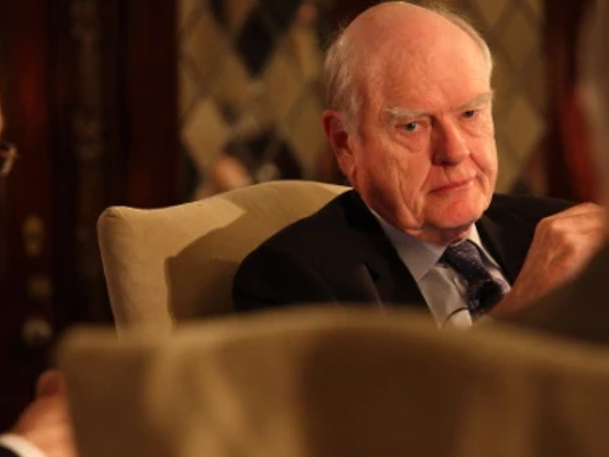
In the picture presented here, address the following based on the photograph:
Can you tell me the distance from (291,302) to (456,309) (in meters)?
0.39

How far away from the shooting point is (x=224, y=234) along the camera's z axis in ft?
15.8

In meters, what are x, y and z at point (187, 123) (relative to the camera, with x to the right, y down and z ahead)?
(-0.32, -0.29, 9.12)

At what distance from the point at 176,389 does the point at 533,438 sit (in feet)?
0.87

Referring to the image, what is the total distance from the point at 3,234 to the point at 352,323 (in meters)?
6.80

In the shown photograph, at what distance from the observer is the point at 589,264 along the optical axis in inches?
85.7

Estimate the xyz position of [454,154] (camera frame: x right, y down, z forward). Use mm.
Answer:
(222, -110, 4850)

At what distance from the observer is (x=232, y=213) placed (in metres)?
4.90

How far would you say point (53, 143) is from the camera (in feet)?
29.2

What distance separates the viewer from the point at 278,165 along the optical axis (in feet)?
30.3

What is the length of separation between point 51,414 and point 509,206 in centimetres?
221

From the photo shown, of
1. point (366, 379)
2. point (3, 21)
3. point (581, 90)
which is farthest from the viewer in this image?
point (3, 21)

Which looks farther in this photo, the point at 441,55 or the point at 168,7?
the point at 168,7

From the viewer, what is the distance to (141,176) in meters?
8.93

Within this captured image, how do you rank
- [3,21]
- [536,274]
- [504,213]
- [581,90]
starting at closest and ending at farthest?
1. [581,90]
2. [536,274]
3. [504,213]
4. [3,21]

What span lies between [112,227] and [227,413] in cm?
265

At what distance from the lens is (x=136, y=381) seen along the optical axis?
1.98 m

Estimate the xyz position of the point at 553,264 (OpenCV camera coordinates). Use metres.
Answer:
(0.32, 0.05, 4.26)

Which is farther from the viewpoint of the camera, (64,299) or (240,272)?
(64,299)

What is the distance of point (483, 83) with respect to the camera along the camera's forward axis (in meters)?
4.96

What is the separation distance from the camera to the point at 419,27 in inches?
194

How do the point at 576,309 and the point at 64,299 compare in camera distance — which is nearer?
the point at 576,309

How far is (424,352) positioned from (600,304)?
261 mm
